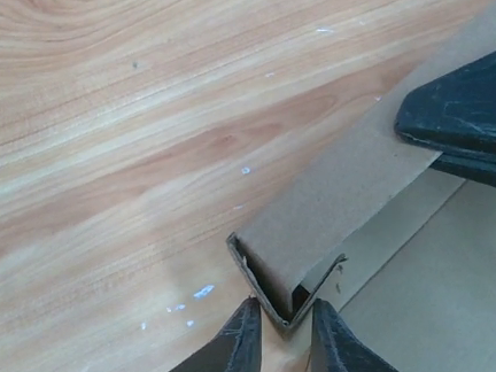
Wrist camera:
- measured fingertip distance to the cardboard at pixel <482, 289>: 10.6 cm.
